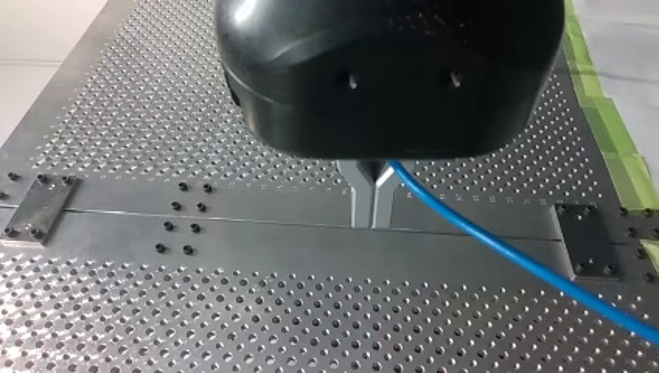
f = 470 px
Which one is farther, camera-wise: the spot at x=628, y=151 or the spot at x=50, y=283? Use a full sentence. Of the spot at x=628, y=151 and the spot at x=50, y=283, the one with the larger depth is the spot at x=628, y=151.
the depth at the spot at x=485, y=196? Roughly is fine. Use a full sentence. In this image, the depth of the spot at x=485, y=196 is roughly 575mm.
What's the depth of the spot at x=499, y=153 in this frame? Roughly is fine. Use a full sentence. The range from the camera to the spot at x=499, y=153 is 627mm.
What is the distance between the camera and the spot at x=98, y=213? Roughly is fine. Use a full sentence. The spot at x=98, y=213 has a depth from the camera of 552mm.
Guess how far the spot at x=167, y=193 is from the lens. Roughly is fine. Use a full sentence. The image puts the spot at x=167, y=193 at a depth of 573mm.
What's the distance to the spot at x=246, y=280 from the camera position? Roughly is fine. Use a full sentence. From the viewpoint of this photo, the spot at x=246, y=280 is 498mm away.
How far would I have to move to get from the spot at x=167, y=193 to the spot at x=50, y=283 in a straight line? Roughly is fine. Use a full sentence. distance from the spot at x=167, y=193 to the spot at x=50, y=283 is roughly 155mm
